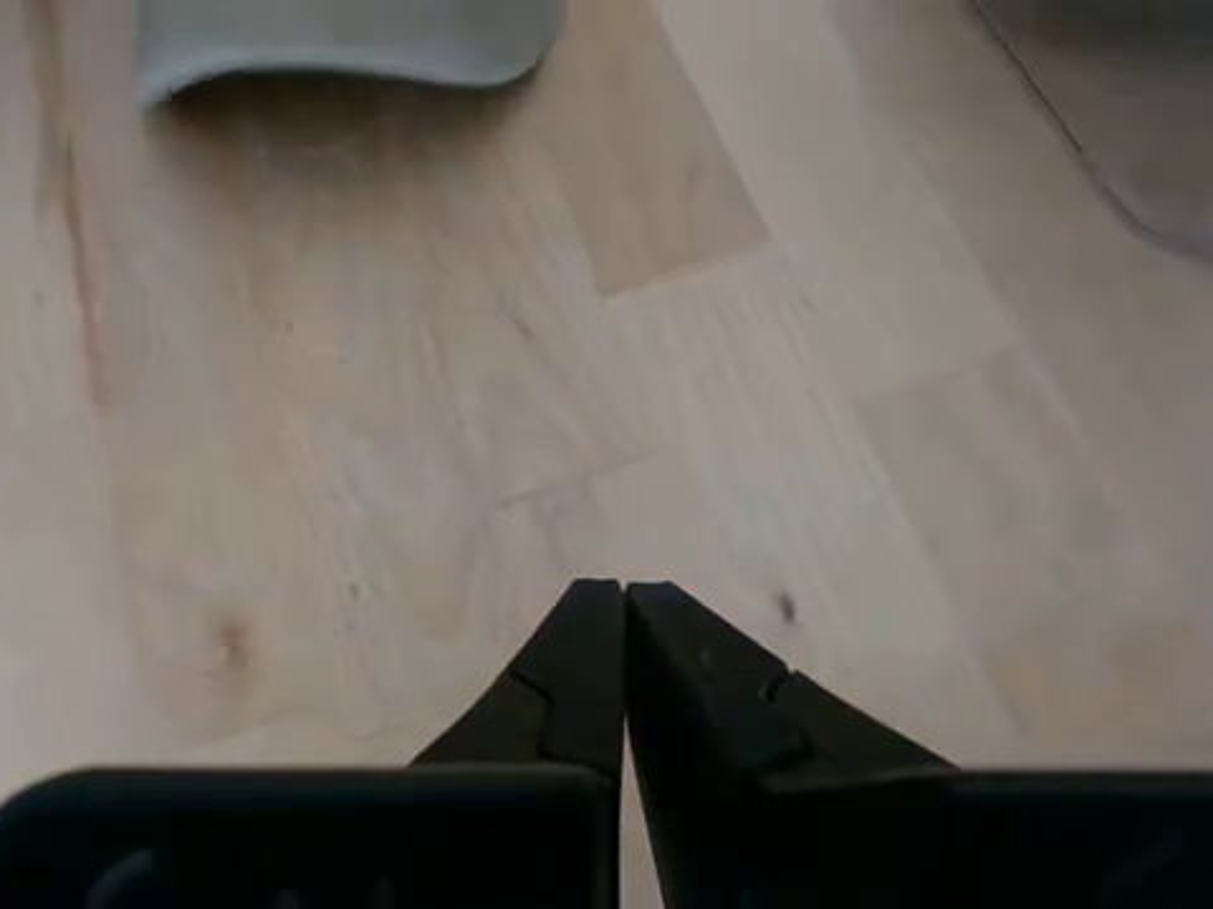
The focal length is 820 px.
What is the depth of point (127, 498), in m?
0.21
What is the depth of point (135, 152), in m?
0.25
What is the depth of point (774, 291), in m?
0.21
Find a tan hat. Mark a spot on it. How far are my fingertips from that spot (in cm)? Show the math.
Where the fingertips would meet: at (621, 601), depth ~ 10.9 cm
Tan hat: at (453, 41), depth ~ 22.0 cm
Forward = object depth - fingertip depth = 22.0 - 10.9 = 11.1 cm
Right of the fingertips ~ -3.4 cm
Down from the fingertips ~ -13.3 cm
Straight-line distance = sqrt(forward**2 + right**2 + down**2) = sqrt(11.1**2 + (-3.4)**2 + (-13.3)**2) = 17.7 cm
